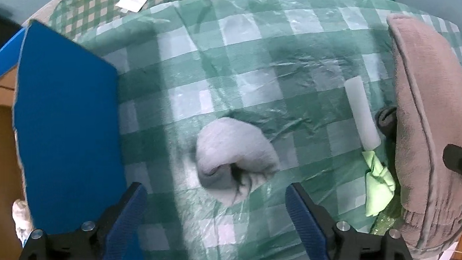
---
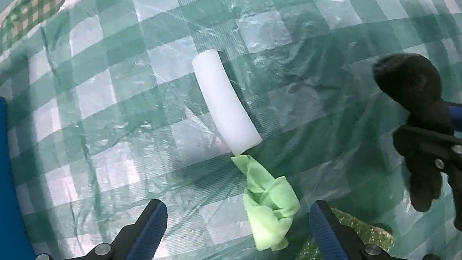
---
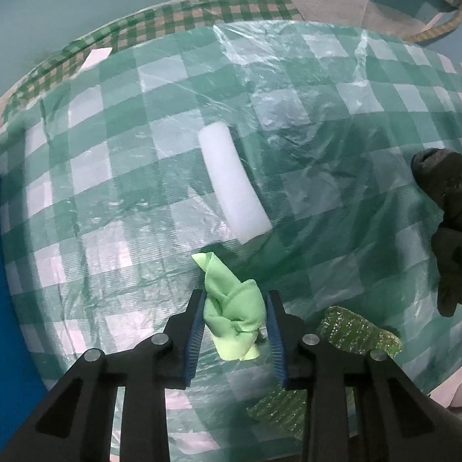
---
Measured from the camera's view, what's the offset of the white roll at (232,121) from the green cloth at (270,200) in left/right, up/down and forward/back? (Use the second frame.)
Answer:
Left 2.2 centimeters / up 4.7 centimeters / forward 1.0 centimeters
